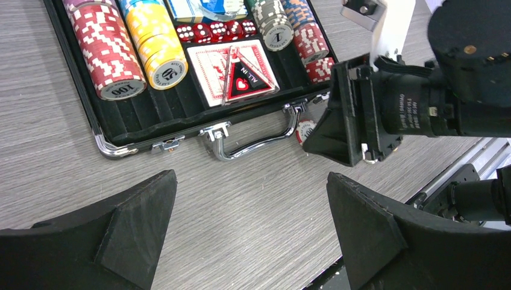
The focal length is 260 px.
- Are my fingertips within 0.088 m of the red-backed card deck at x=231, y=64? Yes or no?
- no
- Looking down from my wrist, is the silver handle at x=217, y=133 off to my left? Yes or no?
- yes
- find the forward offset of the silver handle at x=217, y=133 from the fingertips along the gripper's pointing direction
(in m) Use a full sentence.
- The axial distance from the jaws to the silver handle at x=217, y=133 is 0.084 m.
